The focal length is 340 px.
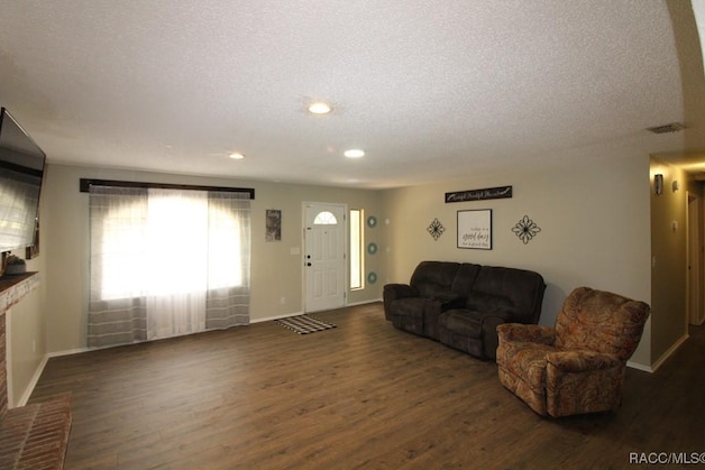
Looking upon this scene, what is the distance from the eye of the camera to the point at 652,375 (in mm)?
3623

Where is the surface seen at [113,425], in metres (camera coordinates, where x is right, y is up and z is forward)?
(-1.91, -1.53, 2.73)

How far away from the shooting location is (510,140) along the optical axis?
310 centimetres

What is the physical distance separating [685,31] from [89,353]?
603 cm

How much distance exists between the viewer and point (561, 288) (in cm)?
437

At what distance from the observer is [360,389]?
131 inches

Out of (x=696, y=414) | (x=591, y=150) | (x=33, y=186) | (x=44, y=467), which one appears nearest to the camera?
(x=44, y=467)

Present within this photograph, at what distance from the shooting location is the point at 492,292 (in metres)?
4.68

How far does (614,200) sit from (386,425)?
355cm

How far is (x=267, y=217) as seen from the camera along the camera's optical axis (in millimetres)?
5847

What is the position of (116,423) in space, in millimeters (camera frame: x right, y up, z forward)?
(-1915, -1527, 2765)

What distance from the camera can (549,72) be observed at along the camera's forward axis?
175 centimetres

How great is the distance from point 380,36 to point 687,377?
4.62m

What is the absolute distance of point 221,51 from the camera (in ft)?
5.01

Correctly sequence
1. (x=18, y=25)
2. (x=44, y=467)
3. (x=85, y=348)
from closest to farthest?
(x=18, y=25) → (x=44, y=467) → (x=85, y=348)

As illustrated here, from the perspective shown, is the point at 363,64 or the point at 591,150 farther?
the point at 591,150

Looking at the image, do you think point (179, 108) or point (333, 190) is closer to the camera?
point (179, 108)

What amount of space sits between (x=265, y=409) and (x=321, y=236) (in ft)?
12.7

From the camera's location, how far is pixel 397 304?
5.20m

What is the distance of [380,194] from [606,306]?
4851 mm

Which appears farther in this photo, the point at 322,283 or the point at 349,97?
the point at 322,283

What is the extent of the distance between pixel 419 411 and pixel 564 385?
3.86 ft

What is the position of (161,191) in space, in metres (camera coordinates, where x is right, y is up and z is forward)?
(-2.72, 0.62, 4.83)
